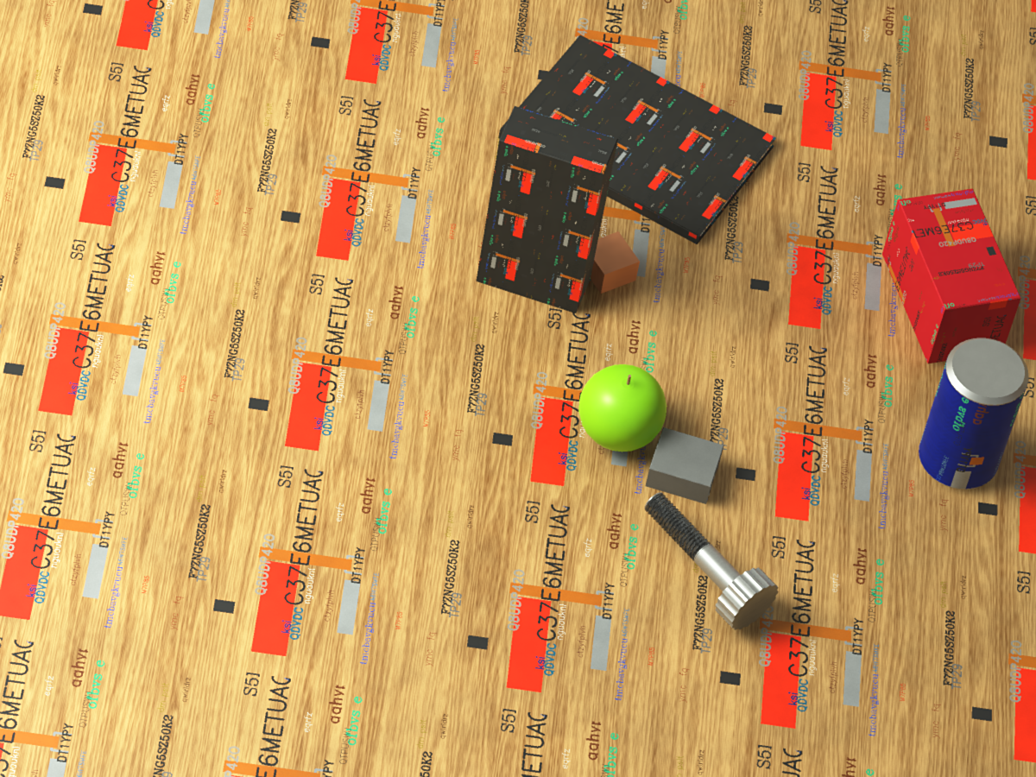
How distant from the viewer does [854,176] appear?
3399mm

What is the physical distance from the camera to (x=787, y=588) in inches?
123.33

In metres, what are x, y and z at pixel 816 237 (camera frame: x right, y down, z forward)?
(0.251, -0.127, 3.353)

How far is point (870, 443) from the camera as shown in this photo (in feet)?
10.59

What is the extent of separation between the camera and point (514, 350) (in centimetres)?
324.5

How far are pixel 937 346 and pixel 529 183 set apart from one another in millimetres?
371

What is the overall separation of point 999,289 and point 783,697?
1.340 ft

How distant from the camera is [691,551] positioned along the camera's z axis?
122.41 inches

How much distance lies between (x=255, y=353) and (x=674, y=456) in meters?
0.35

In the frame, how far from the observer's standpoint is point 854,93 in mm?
3457

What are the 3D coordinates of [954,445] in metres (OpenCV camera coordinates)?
(0.346, 0.045, 3.164)

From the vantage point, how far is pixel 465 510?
3143 millimetres

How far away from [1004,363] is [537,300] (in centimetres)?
39.6

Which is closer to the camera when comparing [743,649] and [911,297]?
[743,649]

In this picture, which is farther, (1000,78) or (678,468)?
(1000,78)

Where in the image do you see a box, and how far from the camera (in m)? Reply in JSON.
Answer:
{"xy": [546, 209], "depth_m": 3.187}

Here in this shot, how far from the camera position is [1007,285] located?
3249 millimetres
